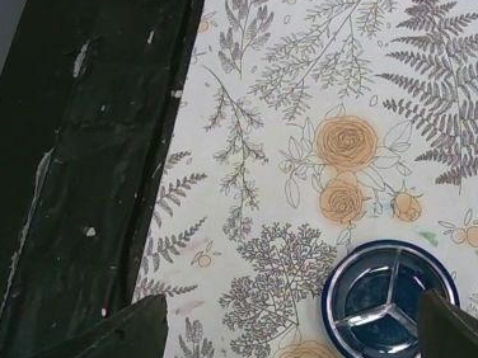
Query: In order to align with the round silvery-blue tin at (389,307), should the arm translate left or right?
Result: right
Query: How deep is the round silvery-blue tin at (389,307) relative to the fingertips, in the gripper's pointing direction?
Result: 69 mm
